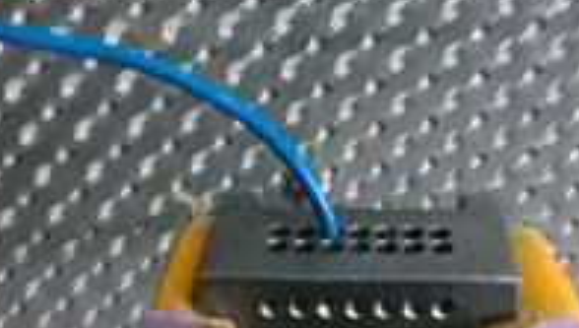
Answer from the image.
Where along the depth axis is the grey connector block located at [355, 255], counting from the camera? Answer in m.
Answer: 0.120
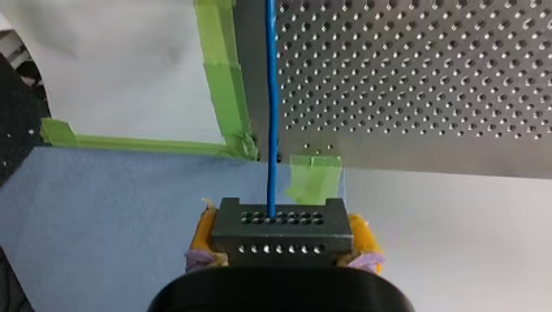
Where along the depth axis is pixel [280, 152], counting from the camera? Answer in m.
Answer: 0.529
